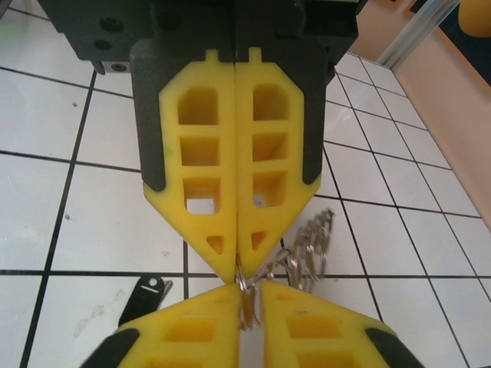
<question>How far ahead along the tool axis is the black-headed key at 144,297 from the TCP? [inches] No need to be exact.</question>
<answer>4 in</answer>
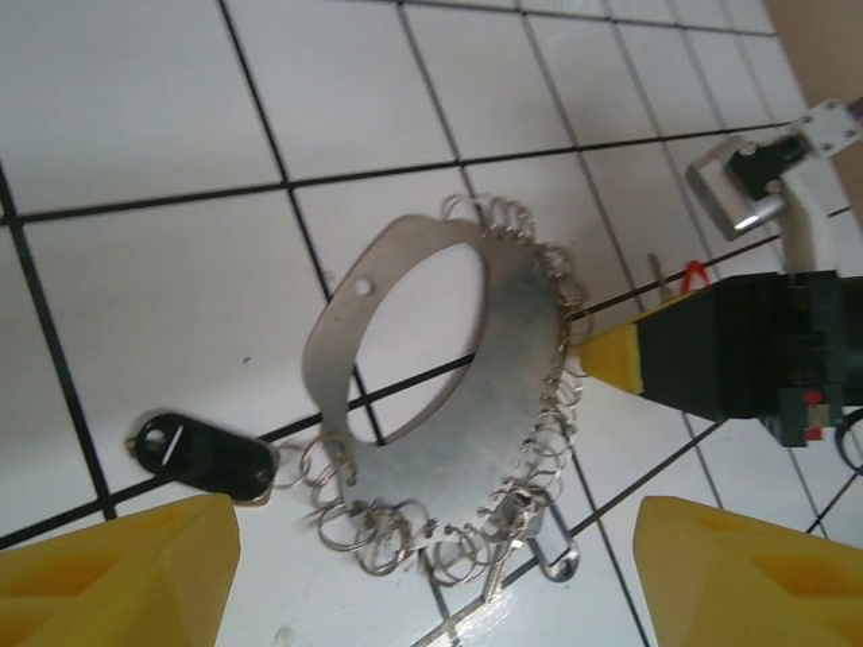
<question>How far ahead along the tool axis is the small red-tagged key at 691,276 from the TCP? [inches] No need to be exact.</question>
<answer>11 in</answer>
